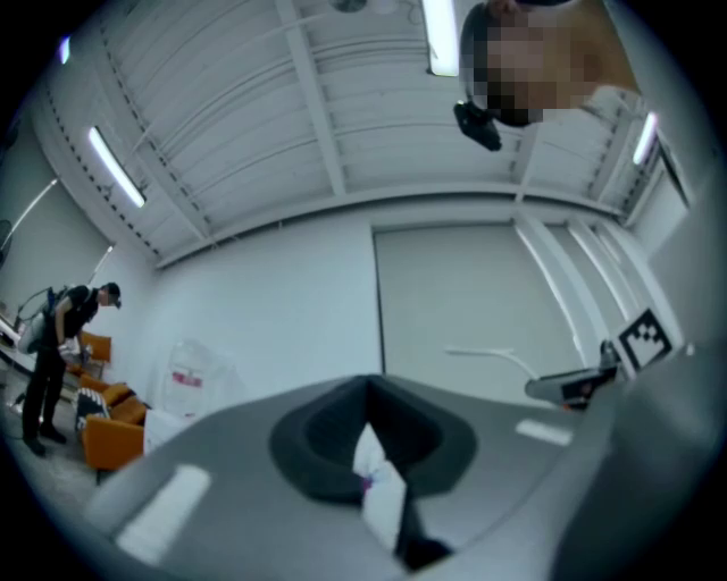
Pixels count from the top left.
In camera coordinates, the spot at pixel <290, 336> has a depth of 96.1 cm.
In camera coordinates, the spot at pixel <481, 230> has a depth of 144.8 cm.
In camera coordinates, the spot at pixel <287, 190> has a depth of 151.4 cm.
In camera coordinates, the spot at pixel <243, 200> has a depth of 153.4 cm.
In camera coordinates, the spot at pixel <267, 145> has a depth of 112.6 cm.
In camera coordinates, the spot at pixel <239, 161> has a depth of 118.5 cm.
